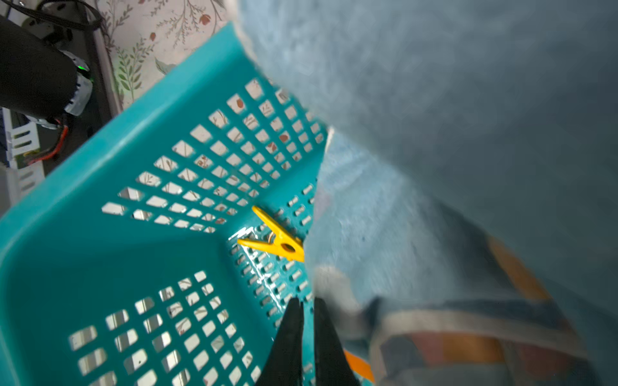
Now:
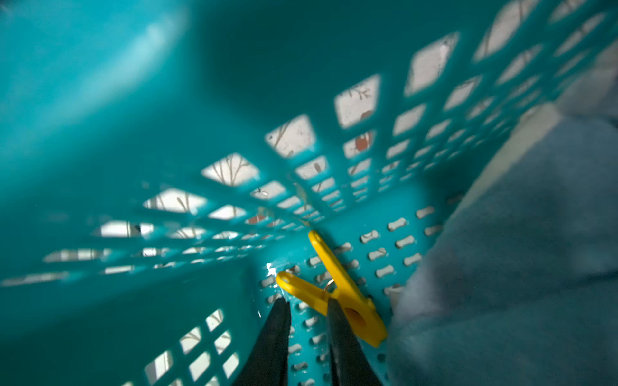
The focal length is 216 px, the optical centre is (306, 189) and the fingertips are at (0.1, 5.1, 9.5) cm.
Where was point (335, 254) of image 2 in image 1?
[273, 220]
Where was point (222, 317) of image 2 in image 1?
[205, 276]
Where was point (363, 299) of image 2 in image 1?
[293, 238]
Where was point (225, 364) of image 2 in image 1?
[210, 301]
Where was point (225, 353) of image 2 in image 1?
[210, 295]
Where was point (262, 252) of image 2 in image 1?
[226, 228]
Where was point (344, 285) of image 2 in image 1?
[280, 236]
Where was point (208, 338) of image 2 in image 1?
[196, 285]
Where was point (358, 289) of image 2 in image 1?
[291, 234]
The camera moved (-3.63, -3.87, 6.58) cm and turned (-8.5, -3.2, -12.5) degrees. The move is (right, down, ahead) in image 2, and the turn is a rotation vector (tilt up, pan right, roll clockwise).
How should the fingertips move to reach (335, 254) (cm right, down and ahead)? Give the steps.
Same point in image 1: (273, 220)
Lens distortion: small
Without the rotation = (273, 220) rotated by (8.5, 3.2, 12.5) degrees = (283, 181)
Shift in y = 181 − 254 = -73 px
Pixels from centre = 181 − 189 = -8 px
Depth = (focal length × move down − pixels from centre × move ahead) ÷ shift = (216 × (-3.87) − (-8) × 6.58) ÷ (-73) = (-835.92 − (-52.64)) ÷ (-73) = -783.28 ÷ (-73) = 10.7 cm
Right of the camera ≈ 1.5 cm
Down from the camera ≈ 3.0 cm
From the fingertips = (right, down, depth) − fingertips = (1.5, 3.0, 10.7) − (0.1, 5.1, 9.5) = (1.4, -2.1, 1.2) cm
Between the fingers? no
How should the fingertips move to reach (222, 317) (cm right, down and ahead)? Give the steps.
Same point in image 1: (205, 276)
Lens distortion: small
Without the rotation = (205, 276) rotated by (8.5, 3.2, 12.5) degrees = (211, 218)
Shift in y = 218 − 317 = -99 px
Pixels from centre = 218 − 189 = 29 px
Depth = (focal length × move down − pixels from centre × move ahead) ÷ shift = (216 × (-3.87) − 29 × 6.58) ÷ (-99) = (-835.92 − 190.82) ÷ (-99) = -1026.74 ÷ (-99) = 10.4 cm
Right of the camera ≈ -4.0 cm
Down from the camera ≈ 5.8 cm
From the fingertips = (right, down, depth) − fingertips = (-4.0, 5.8, 10.4) − (0.1, 5.1, 9.5) = (-4.1, 0.7, 0.9) cm
Between the fingers? maybe
